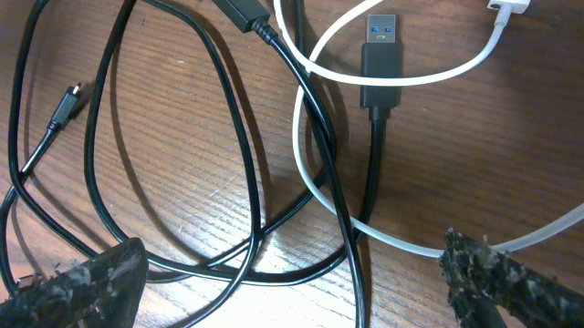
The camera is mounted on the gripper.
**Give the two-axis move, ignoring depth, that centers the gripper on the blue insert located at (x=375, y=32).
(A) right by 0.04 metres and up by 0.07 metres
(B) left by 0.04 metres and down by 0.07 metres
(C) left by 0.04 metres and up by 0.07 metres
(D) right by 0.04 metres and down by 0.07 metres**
A

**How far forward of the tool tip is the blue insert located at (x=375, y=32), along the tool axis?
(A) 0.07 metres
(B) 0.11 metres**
A

